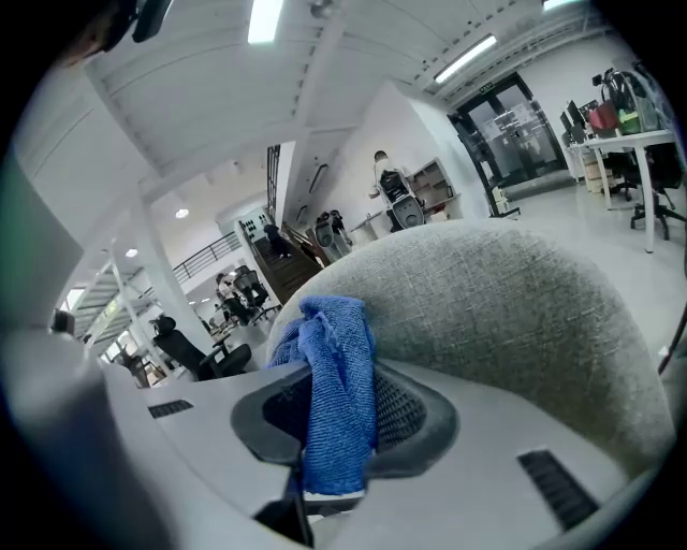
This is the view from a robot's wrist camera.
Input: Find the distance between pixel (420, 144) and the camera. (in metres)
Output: approx. 1.970 m
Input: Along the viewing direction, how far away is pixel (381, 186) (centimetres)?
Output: approx. 188.7 cm
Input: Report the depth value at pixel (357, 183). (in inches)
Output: approx. 138.0 in
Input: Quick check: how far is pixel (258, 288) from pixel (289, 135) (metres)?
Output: approx. 2.950 m
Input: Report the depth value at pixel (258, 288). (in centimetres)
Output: approx. 327.2 cm
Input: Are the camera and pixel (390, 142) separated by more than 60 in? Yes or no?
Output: yes
